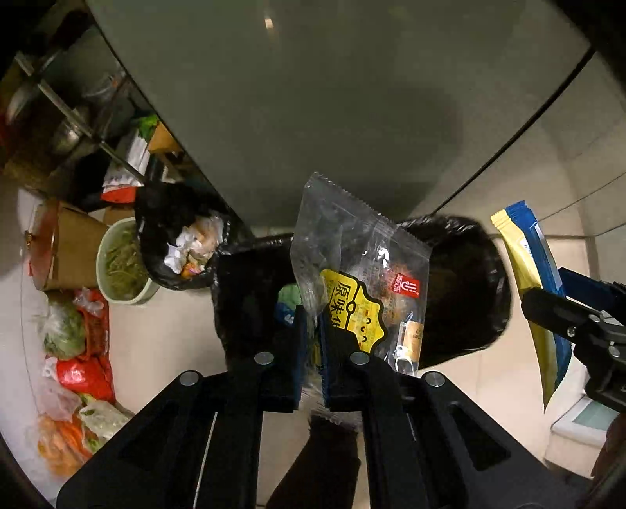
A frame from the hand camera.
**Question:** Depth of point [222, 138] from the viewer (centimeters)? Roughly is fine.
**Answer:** 22 cm

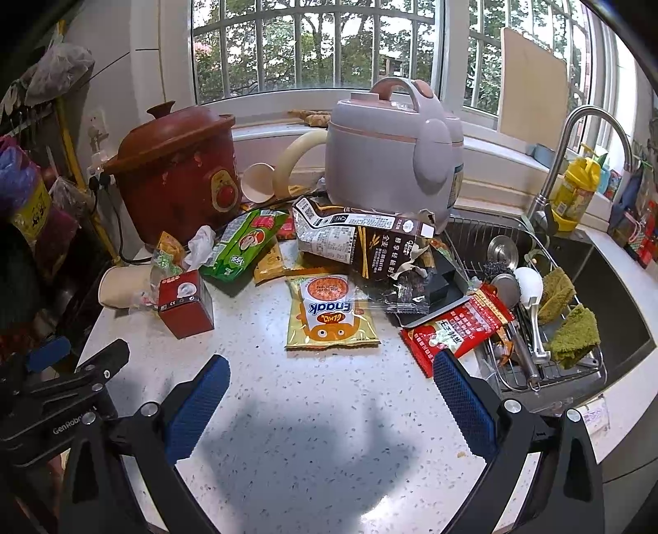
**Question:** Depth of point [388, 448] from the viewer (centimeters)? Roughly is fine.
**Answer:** 18 cm

